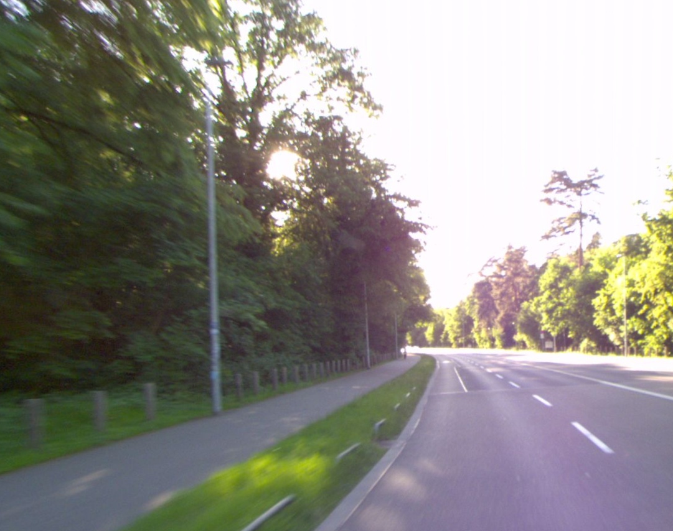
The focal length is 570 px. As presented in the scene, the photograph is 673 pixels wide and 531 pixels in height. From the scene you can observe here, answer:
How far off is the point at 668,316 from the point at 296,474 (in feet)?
119

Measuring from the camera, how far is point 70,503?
7.33 metres

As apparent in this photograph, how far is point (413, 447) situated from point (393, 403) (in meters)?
5.58

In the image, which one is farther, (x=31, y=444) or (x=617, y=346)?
(x=617, y=346)

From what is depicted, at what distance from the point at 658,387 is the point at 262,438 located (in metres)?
12.3

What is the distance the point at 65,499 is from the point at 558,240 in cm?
7528

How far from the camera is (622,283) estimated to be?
149 feet

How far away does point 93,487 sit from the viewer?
813cm

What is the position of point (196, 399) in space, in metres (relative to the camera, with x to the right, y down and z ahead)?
(-3.73, 3.91, 17.75)

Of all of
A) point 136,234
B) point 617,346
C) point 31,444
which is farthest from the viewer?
point 617,346

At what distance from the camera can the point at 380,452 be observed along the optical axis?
9.07m

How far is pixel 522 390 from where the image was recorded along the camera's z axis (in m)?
17.8

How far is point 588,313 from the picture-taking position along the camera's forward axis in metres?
56.6

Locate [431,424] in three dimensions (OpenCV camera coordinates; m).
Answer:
(2.01, 3.36, 11.75)

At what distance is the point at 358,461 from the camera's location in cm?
777

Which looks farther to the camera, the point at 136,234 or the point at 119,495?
the point at 136,234

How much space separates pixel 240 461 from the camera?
9083 mm

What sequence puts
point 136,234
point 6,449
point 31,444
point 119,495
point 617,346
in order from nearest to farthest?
point 119,495 → point 31,444 → point 6,449 → point 136,234 → point 617,346

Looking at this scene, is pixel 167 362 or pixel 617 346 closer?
pixel 167 362

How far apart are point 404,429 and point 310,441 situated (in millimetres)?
2415

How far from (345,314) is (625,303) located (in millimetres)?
23511

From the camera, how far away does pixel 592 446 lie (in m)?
8.19

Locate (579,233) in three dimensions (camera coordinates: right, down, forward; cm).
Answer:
(3243, -492, 7218)
